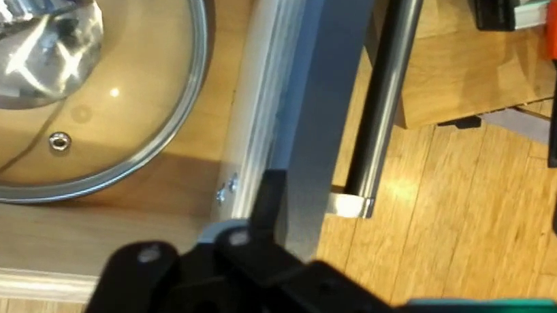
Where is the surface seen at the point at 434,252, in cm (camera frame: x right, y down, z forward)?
(36.4, 22.3, 114.8)

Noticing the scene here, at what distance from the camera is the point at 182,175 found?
0.295 meters

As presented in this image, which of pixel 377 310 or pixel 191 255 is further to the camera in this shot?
pixel 191 255

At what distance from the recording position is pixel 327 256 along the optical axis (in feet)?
3.632

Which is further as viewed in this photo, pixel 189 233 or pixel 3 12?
pixel 189 233

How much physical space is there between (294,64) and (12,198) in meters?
0.169

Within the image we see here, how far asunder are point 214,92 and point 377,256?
916mm

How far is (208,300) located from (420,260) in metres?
1.106

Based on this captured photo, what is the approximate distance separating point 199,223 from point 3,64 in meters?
0.126

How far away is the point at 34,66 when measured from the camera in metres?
0.224

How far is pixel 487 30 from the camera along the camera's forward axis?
31.1cm

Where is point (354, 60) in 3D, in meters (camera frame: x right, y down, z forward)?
(0.028, -0.035, 0.181)

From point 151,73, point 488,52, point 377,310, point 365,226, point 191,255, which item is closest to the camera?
point 377,310

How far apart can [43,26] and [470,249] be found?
1134 mm

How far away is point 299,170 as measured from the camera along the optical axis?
0.615 ft

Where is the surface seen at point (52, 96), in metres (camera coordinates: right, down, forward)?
(-0.102, -0.027, 0.237)

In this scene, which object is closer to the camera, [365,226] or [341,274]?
[341,274]

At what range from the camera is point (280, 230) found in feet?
0.462

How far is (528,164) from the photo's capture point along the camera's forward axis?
1.150 meters

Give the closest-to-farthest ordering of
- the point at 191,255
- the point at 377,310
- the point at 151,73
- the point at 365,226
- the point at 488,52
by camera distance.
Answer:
the point at 377,310, the point at 191,255, the point at 151,73, the point at 488,52, the point at 365,226

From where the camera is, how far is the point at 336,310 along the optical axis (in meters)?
0.085

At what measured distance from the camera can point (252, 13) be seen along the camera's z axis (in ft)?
0.882

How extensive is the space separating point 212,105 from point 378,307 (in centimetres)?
21.7
